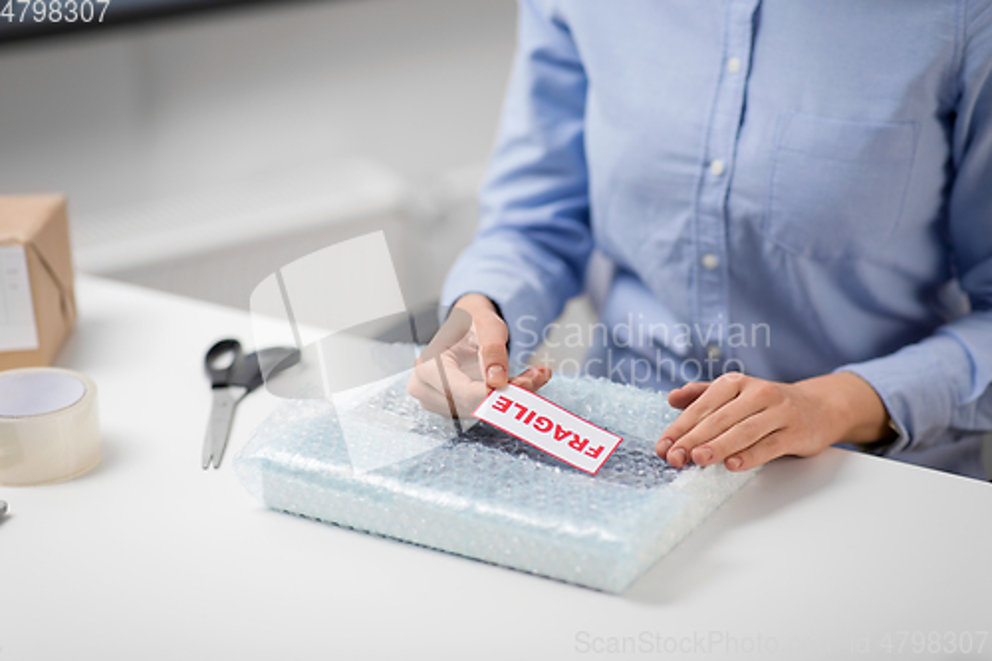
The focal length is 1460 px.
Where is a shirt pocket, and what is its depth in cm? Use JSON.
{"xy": [838, 185], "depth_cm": 115.3}
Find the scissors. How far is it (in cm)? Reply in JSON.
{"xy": [235, 388], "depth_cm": 114.1}
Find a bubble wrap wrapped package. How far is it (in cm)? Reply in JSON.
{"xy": [489, 483], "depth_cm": 93.9}
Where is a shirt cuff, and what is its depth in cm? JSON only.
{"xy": [917, 390], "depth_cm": 111.3}
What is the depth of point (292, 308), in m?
1.014
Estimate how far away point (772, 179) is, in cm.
117.1
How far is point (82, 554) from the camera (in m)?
0.946
